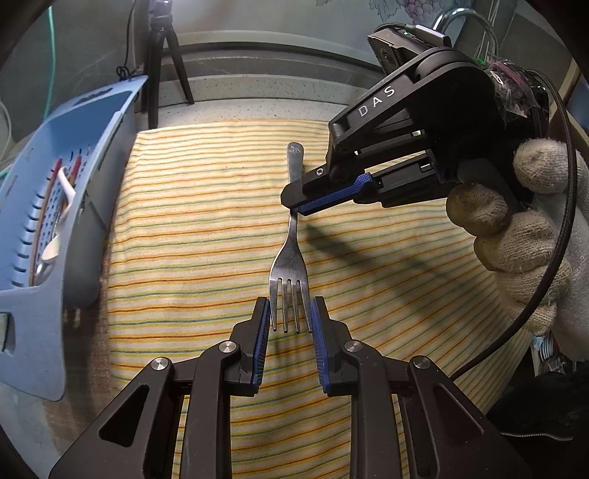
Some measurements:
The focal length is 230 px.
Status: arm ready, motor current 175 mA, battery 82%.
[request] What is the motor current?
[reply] 175 mA
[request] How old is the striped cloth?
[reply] The photo can't show how old the cloth is.
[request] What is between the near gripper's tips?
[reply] The tines of a fork are between the gripper's tips.
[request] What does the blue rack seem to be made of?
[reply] It seems to be made of plastic.
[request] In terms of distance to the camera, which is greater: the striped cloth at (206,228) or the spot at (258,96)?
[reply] The spot at (258,96).
